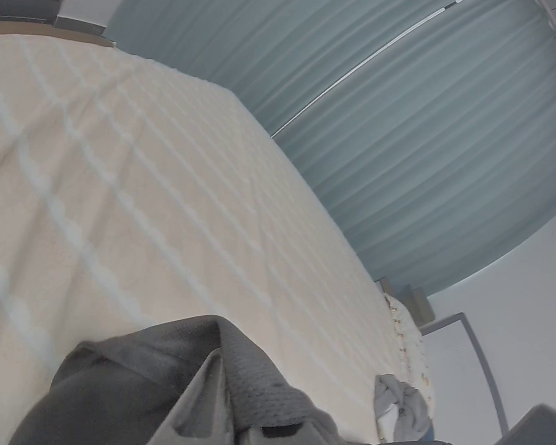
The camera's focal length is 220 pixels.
Estimate the distance from the camera to pixel 305,54.
about 1.11 m
what's the real distance pixel 144,87 to pixel 428,230
about 1.71 m
Pixel 290,81 to pixel 305,54, how far?
about 0.18 m
Work out how far pixel 370,192 is from the camera's viewpoint.
about 1.38 m
